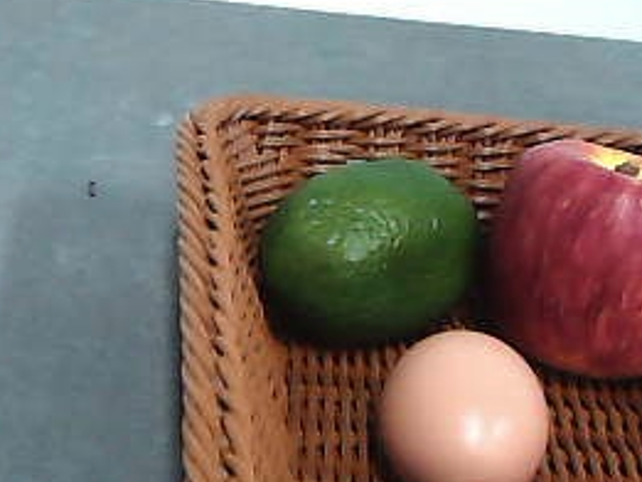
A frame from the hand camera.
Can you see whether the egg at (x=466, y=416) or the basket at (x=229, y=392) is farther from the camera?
The egg.
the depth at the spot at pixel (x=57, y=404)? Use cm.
33.4 cm.
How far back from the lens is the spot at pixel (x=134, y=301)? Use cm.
39.2 cm.
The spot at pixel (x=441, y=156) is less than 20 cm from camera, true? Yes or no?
No.
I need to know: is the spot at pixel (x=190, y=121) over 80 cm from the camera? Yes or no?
No.
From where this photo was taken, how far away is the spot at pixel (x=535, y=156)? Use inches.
14.3 in.
